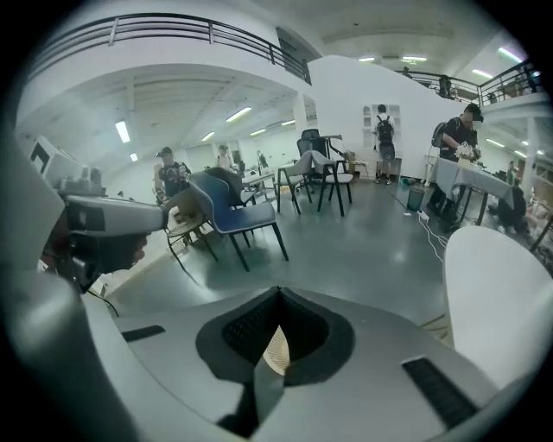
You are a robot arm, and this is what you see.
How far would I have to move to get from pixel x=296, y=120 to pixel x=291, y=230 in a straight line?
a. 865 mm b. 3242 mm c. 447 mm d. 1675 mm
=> b
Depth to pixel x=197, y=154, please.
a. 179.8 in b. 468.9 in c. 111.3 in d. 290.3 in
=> a
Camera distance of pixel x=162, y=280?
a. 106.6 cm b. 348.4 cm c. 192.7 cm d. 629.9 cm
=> a
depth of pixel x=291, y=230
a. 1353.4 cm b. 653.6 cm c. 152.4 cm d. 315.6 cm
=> c
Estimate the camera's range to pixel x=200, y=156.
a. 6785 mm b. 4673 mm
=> b
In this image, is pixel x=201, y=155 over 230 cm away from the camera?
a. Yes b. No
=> a
